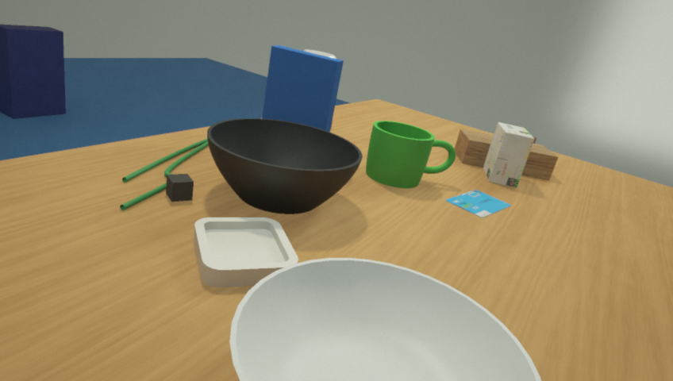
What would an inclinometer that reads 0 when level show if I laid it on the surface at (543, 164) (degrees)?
Approximately 90 degrees

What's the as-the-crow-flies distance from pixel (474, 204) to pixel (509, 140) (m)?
Approximately 0.14 m

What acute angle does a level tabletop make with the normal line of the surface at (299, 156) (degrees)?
Approximately 33 degrees

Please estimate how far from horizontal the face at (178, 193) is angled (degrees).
Approximately 90 degrees

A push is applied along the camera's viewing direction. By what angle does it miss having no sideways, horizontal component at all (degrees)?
Approximately 68 degrees

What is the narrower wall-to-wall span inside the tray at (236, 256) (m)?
Approximately 0.06 m

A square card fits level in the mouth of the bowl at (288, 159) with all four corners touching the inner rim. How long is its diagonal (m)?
Approximately 0.16 m

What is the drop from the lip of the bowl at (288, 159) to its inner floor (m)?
Approximately 0.05 m

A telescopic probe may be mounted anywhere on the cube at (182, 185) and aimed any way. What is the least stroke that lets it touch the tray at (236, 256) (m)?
Approximately 0.07 m

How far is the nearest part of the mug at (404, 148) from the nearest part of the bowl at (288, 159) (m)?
Approximately 0.07 m

